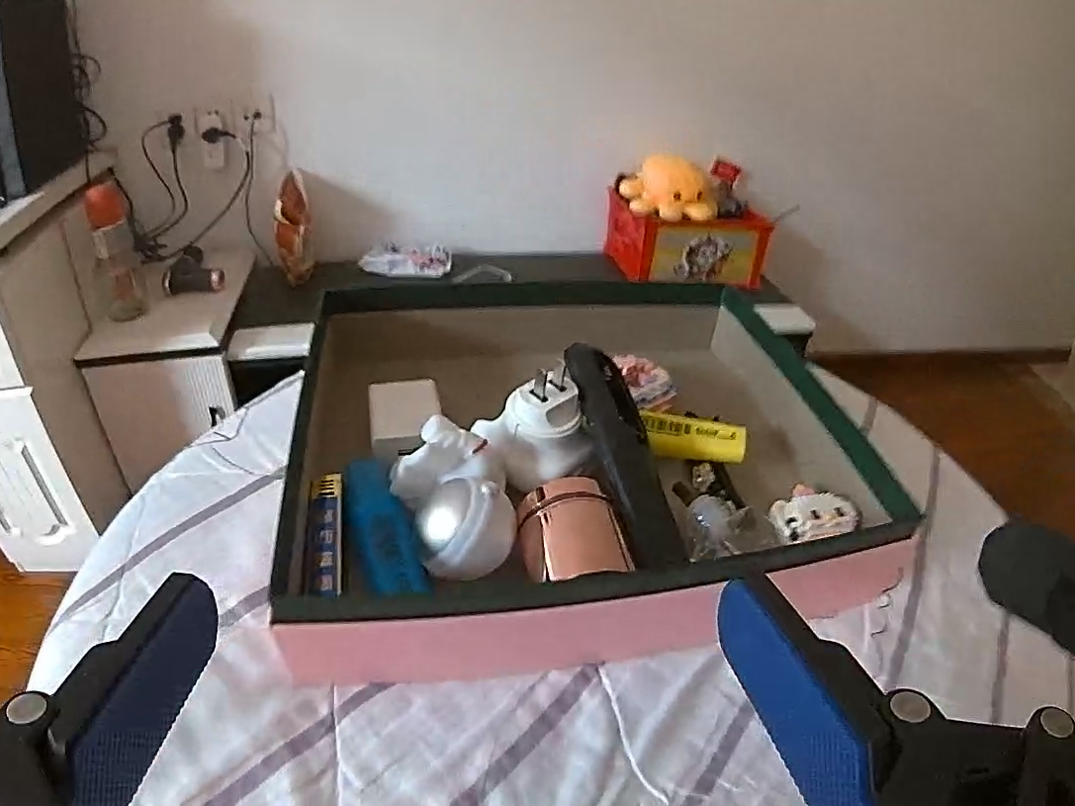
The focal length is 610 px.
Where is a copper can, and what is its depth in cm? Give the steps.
Location: (570, 543)
Edge pixels: (518, 536), (616, 521)
Size in pixels = √((616 − 518)² + (536 − 521)²) = 99 px
Real size ≈ 4.1 cm
Depth = focal length × real size / size in pixels = 610 × 4.1 / 99 = 25.3 cm
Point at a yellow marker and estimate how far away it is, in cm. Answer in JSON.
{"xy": [693, 433], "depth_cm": 30.6}
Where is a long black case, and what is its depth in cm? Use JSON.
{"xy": [621, 465], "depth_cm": 26.5}
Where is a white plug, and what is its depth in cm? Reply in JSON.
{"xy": [540, 425], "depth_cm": 27.9}
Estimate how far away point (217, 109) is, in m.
1.073
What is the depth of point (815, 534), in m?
0.249
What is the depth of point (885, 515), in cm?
23.3
